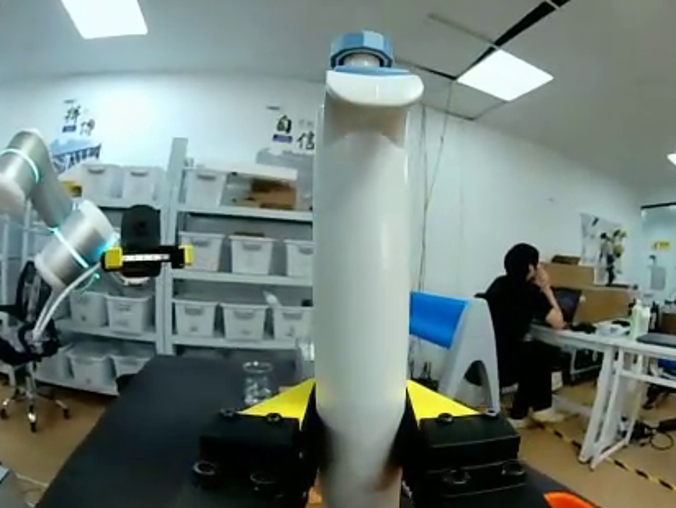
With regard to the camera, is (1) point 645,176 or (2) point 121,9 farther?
(1) point 645,176

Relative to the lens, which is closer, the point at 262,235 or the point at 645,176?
the point at 262,235

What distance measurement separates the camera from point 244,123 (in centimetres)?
263.3

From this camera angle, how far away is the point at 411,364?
9.524 ft

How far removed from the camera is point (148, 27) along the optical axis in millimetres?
1835

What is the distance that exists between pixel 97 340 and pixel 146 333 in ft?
2.122

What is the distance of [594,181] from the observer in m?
3.766

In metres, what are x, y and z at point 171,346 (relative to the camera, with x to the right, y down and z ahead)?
(-1.079, 0.585, 1.981)

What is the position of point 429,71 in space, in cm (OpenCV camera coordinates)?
(71.9, -148.4, 245.2)

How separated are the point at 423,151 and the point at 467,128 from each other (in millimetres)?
647

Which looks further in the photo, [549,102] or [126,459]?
[549,102]

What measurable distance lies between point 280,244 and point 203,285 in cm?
68.1

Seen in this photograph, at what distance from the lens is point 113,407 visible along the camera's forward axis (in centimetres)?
52.6

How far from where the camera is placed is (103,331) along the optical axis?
182.6 cm

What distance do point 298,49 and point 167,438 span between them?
8.574 feet

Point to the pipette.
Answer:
[364, 287]

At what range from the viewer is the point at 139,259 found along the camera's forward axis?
1.502ft

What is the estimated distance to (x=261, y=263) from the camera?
215.6cm
